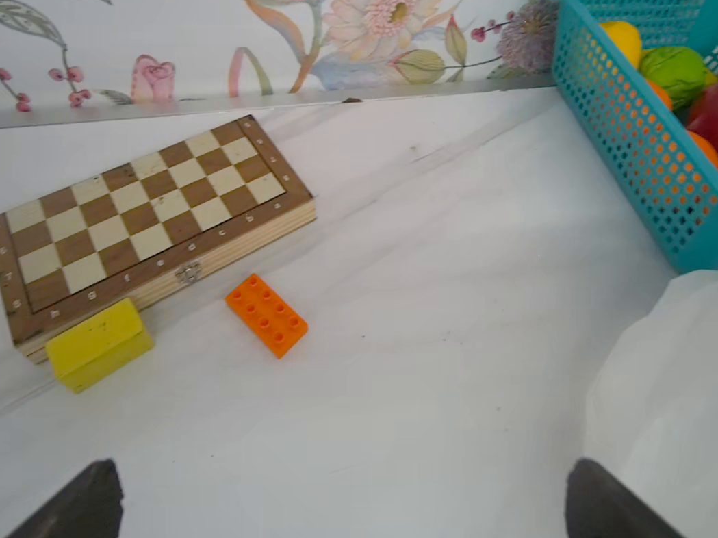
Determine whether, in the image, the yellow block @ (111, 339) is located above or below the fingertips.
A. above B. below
A.
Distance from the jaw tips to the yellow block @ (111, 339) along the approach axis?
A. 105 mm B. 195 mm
B.
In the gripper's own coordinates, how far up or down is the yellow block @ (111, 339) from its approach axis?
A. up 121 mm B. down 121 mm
B.
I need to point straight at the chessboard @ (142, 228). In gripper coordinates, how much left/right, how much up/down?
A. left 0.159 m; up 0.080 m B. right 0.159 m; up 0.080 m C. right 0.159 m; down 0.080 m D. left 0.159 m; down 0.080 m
D.
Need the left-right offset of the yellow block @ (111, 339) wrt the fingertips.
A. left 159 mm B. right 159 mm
A.
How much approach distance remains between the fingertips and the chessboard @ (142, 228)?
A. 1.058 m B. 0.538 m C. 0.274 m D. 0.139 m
C.
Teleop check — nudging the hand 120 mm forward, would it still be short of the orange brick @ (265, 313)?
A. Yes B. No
A.
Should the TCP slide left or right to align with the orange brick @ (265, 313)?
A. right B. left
B.
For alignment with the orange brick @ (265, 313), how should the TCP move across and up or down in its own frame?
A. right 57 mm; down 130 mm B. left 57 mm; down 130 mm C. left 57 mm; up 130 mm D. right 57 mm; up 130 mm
B.
